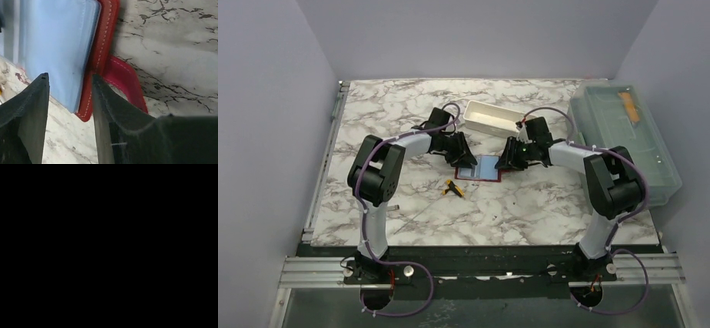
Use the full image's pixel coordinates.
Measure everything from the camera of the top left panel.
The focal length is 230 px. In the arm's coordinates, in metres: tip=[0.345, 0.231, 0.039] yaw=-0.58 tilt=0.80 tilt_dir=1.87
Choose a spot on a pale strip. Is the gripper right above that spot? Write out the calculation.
Pale strip: pixel (17, 16)
Spot straight below the gripper: (81, 71)
Offset right in the image ≈ -0.068 m
Offset up in the image ≈ 0.029 m
Image right, in the arm's axes = (cos(yaw), sin(yaw)) = (cos(-0.58), sin(-0.58)) = (0.836, -0.548)
Image up, in the arm's axes = (-sin(yaw), cos(yaw)) = (0.548, 0.836)
Move = offset right * image right + offset up * image up = -0.068 * (0.836, -0.548) + 0.029 * (0.548, 0.836) = (-0.041, 0.062) m
Target = tip + move = (0.345, 0.231) + (-0.041, 0.062) = (0.304, 0.293) m
Distance to move = sqrt((-0.041)^2 + 0.062^2) = 0.074 m
Lined up (within 0.02 m)? 0.074 >= 0.02, so no
